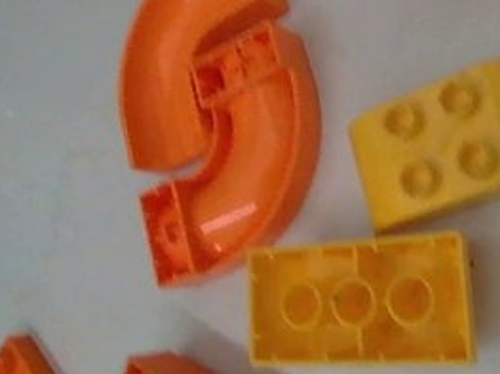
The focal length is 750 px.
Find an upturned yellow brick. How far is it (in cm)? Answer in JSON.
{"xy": [362, 300], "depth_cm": 19.5}
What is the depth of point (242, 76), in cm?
23.1
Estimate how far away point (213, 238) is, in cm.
23.1
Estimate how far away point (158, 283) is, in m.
0.23
